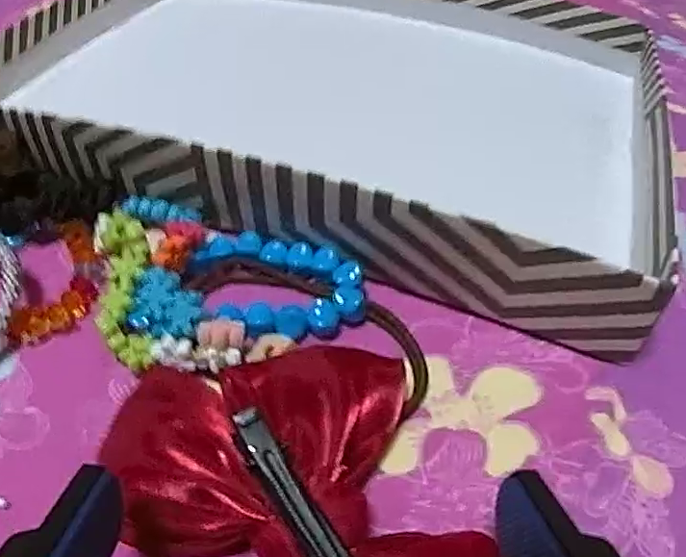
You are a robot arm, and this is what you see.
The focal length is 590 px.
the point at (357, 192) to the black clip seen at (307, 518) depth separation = 1.9 in
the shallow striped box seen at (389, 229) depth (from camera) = 6.6 in
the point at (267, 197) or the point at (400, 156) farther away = the point at (400, 156)
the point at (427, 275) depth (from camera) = 6.8 in
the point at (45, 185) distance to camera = 8.3 in
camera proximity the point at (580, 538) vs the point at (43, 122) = the point at (580, 538)
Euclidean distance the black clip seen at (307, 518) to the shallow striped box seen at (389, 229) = 3.4 in
